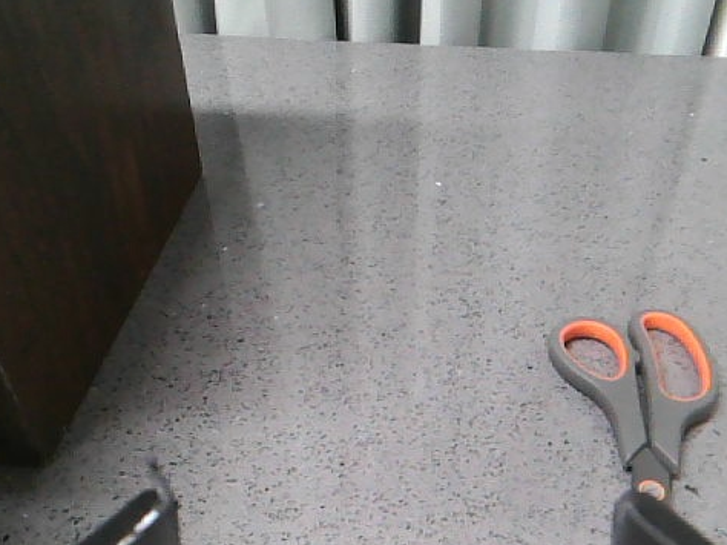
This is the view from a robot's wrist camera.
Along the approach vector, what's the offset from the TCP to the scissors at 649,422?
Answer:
That'd be 7.9 inches.
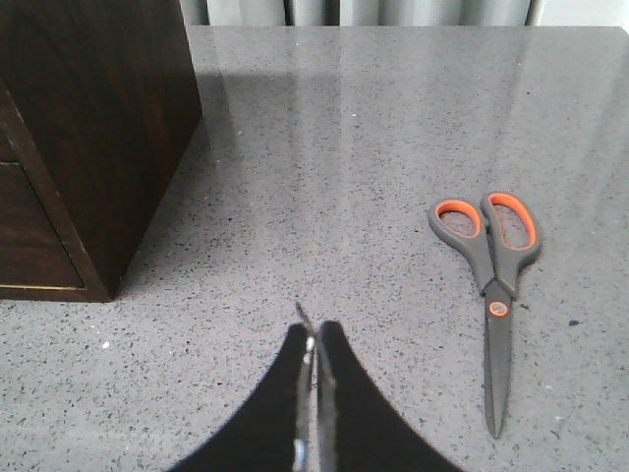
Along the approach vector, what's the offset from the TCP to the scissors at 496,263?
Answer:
That'd be 7.9 inches.
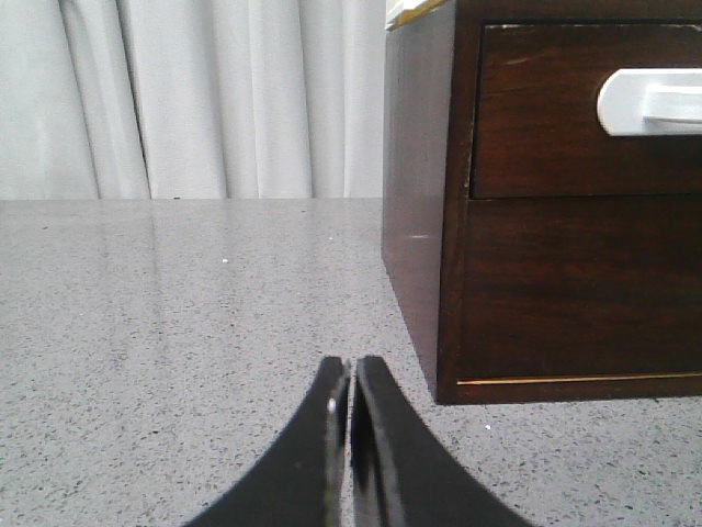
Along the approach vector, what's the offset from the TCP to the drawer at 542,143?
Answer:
That'd be 6.3 inches.
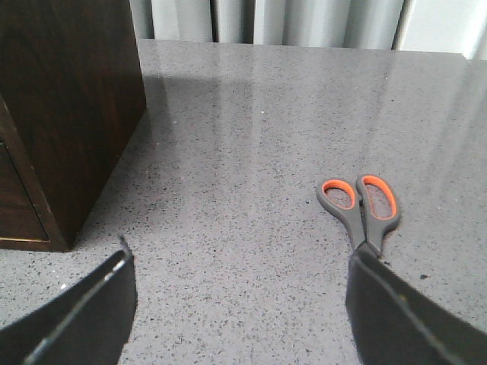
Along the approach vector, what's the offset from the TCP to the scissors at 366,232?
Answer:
That'd be 7.7 inches.
